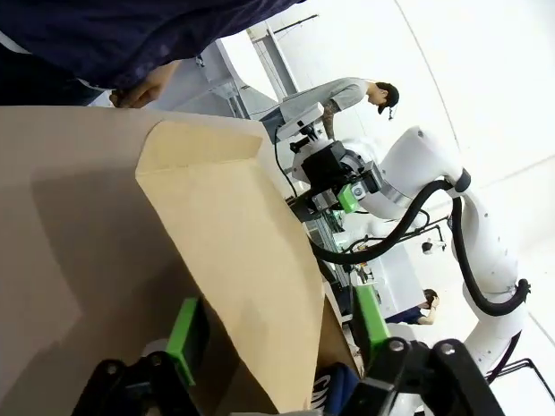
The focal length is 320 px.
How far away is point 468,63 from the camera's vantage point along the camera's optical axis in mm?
3153

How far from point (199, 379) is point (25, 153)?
199 mm

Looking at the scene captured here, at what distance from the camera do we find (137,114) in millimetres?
278

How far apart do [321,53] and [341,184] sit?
365.7cm

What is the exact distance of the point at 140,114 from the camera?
0.28 metres

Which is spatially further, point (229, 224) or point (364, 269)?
point (364, 269)

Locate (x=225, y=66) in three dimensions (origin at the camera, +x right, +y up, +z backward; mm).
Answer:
(-130, 354, -753)

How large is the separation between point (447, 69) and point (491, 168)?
1.33 m

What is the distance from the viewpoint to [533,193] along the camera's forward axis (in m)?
3.29

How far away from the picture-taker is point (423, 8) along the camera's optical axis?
122.49 inches

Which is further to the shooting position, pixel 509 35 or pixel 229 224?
pixel 509 35

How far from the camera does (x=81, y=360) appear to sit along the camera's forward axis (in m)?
0.14

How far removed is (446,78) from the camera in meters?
3.28

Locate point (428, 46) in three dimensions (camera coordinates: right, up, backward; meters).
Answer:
(1.787, 1.914, -3.235)

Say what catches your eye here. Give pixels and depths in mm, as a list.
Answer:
- pouch (333, 386): 315 mm
- lid (231, 225): 190 mm

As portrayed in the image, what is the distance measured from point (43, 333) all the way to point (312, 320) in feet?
0.67

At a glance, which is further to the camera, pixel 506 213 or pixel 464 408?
pixel 506 213

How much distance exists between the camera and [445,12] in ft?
10.01
